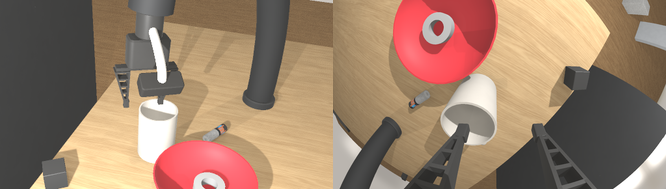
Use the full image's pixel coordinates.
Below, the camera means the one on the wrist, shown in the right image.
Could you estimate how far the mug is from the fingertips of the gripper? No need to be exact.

150 mm

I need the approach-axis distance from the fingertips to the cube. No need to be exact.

122 mm

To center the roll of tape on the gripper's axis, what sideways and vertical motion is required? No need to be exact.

left by 131 mm and up by 106 mm

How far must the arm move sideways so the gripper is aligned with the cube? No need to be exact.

right by 151 mm

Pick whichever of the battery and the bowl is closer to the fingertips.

the bowl

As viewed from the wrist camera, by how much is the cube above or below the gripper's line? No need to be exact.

up by 7 mm

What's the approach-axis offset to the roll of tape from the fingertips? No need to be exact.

136 mm

